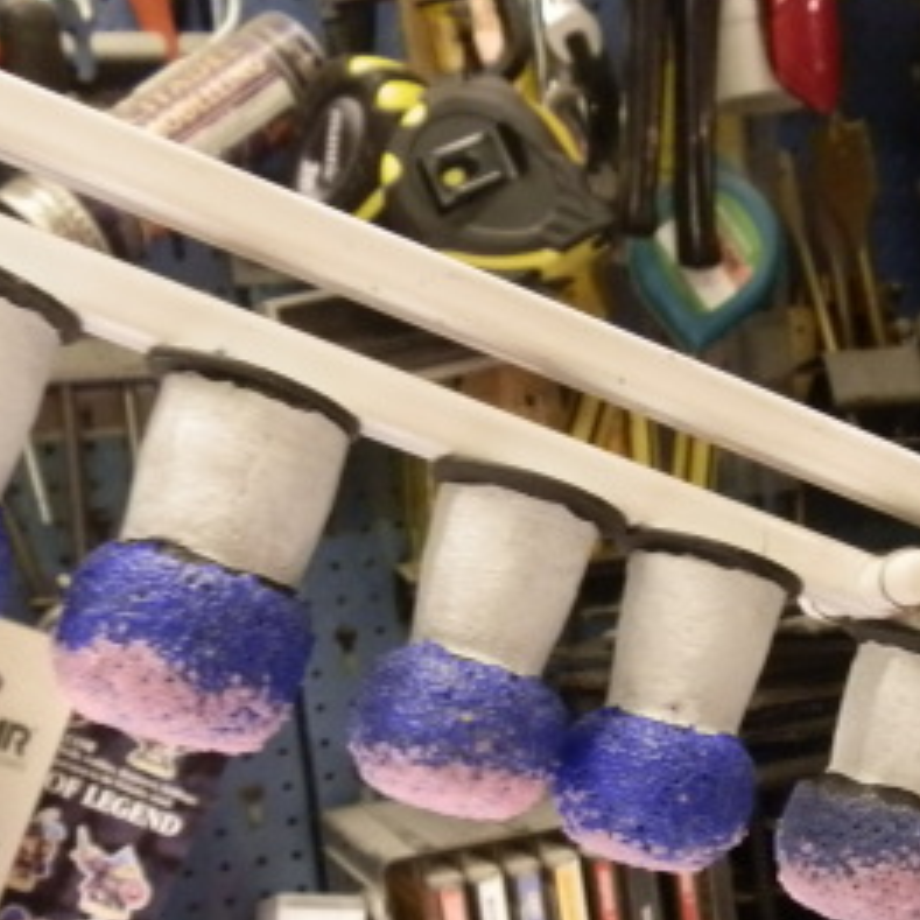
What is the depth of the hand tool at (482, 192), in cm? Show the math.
Edges: (379, 214), (612, 214)
True size across the line of sight ≈ 9.3 cm
Size in the image = 612 − 379 = 233 px
Focal length ≈ 1520 px
Distance = focal length × true size / size in the image = 1520 × 9.3 / 233 = 60.7 cm
